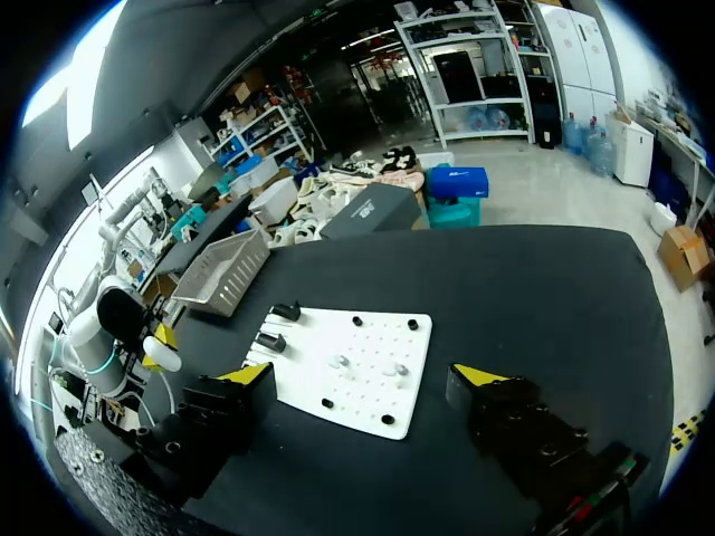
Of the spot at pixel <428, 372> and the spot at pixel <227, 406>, the spot at pixel <227, 406> is higher.
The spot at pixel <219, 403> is 214 mm above the work surface.
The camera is 263 mm above the work surface.
